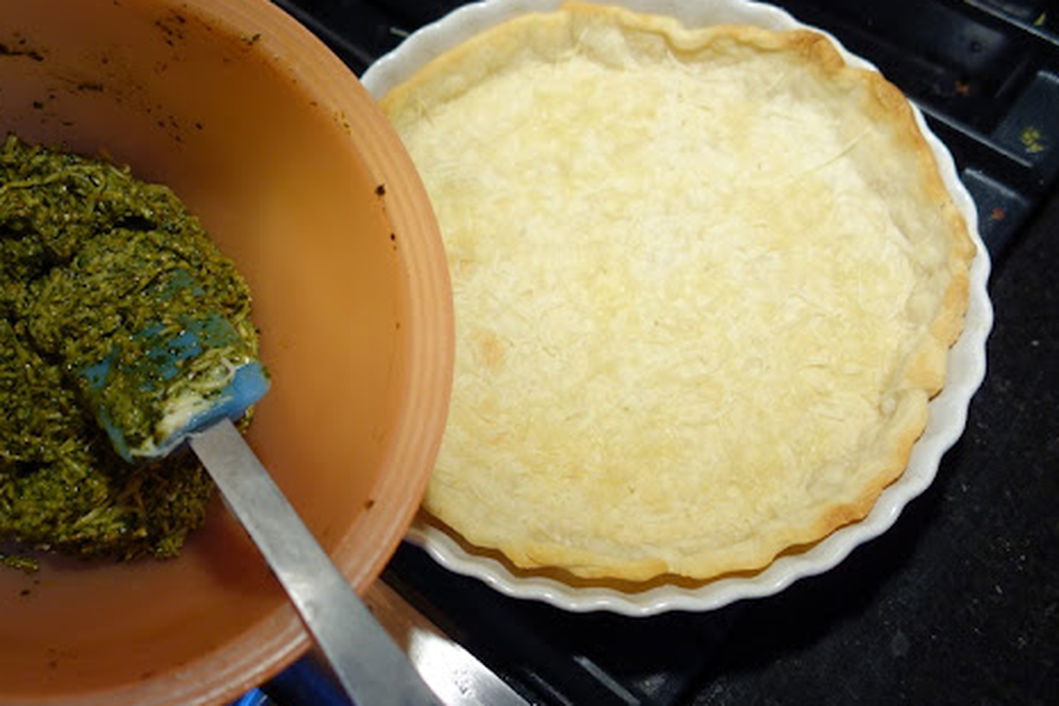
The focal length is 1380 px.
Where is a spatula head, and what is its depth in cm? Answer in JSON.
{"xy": [171, 383], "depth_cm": 44.2}
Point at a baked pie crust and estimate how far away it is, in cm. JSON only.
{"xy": [679, 290], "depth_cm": 54.8}
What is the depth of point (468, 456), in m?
0.534
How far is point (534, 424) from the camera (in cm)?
53.9
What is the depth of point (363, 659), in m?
0.392
